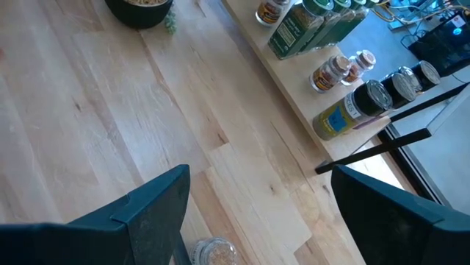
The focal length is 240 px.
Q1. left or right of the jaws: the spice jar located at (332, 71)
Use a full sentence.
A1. With respect to the fingers, the spice jar located at (332, 71) is located on the right.

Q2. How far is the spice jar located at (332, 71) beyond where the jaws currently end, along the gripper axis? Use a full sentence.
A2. For the fingertips to be even with the spice jar located at (332, 71), the arm must advance 0.291 m.

